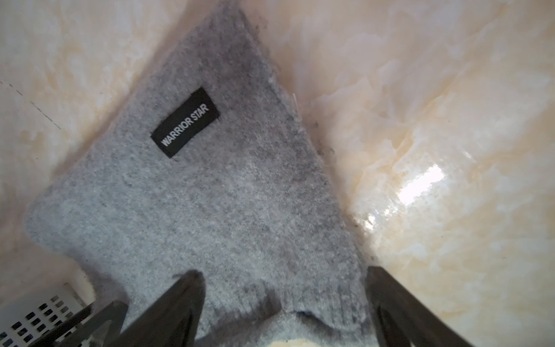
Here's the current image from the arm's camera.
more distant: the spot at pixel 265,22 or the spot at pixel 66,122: the spot at pixel 66,122
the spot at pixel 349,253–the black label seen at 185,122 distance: 15 cm
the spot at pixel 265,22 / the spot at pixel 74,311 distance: 43 cm
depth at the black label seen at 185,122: 14 cm
